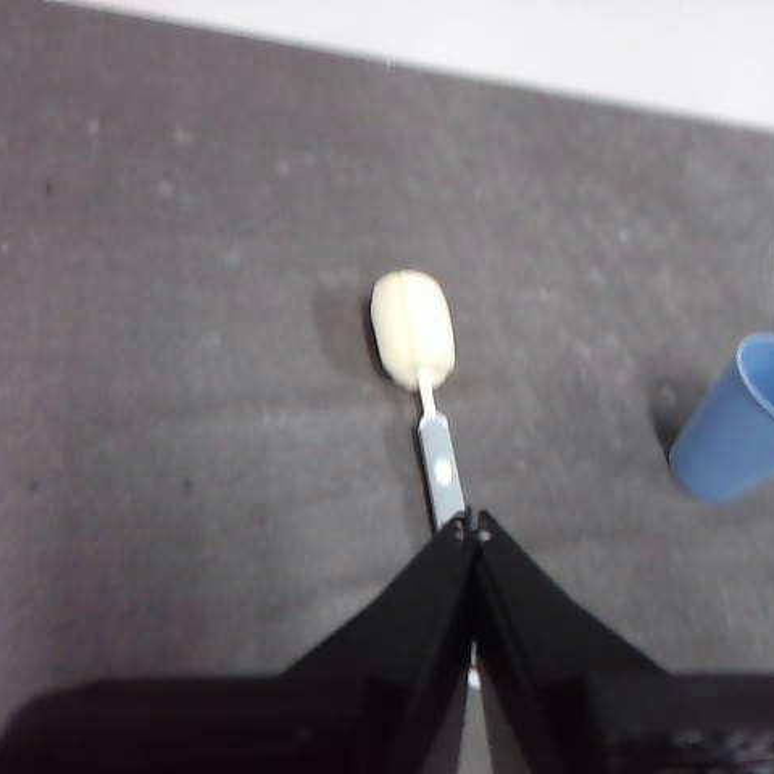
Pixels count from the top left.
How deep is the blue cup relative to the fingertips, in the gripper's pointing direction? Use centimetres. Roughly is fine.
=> about 30 cm
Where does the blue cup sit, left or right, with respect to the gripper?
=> right
